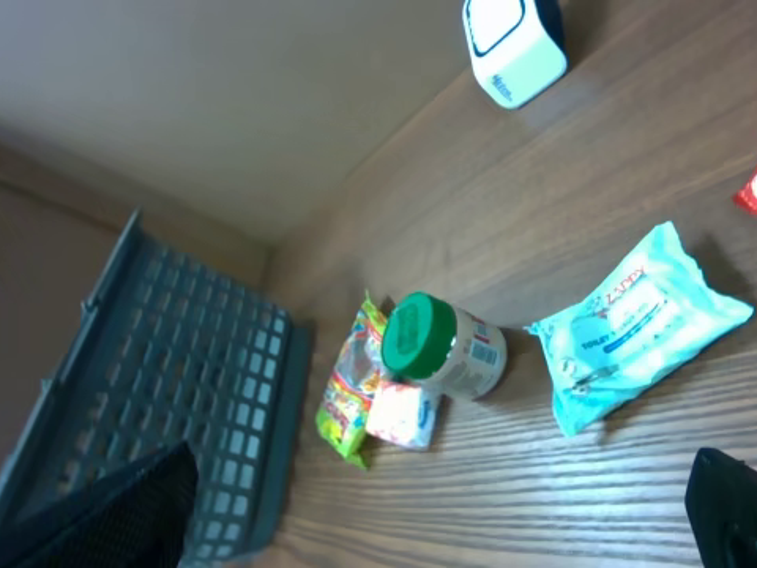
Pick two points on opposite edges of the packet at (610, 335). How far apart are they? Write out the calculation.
Physical span ≈ 10.6 cm
Endpoints: (551, 376), (700, 274)
Span in the image = √((700 - 551)² + (376 - 274)²) = 181 px
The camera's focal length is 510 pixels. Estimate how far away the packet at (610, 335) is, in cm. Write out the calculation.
Distance from the camera = focal length · physical span / span in the image = 510 · 10.6 / 181 = 29.9 cm
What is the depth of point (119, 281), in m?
0.590
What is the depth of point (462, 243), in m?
0.540
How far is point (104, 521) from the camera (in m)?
0.070
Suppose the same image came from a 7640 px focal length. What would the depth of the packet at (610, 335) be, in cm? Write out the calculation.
Distance from the camera = focal length · physical span / span in the image = 7640 · 10.6 / 181 = 447.4 cm
